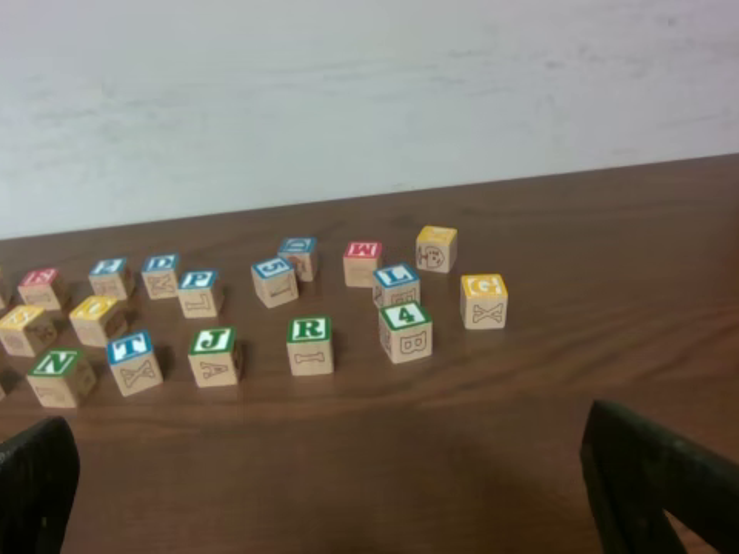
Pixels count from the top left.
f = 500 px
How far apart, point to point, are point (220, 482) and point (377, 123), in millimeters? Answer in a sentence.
In the real scene, point (220, 482) and point (377, 123) are separated by 430 mm, point to point.
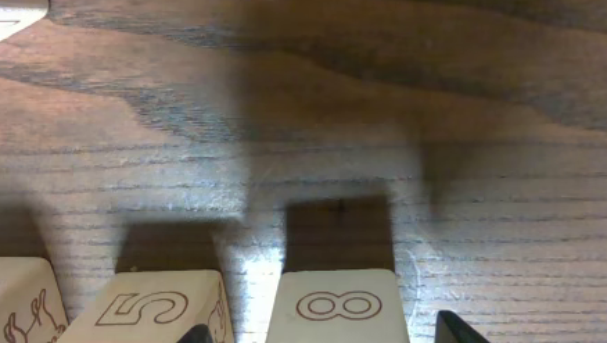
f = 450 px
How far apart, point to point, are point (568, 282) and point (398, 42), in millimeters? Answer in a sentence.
In the real scene, point (568, 282) and point (398, 42) are separated by 75 mm, point to point.
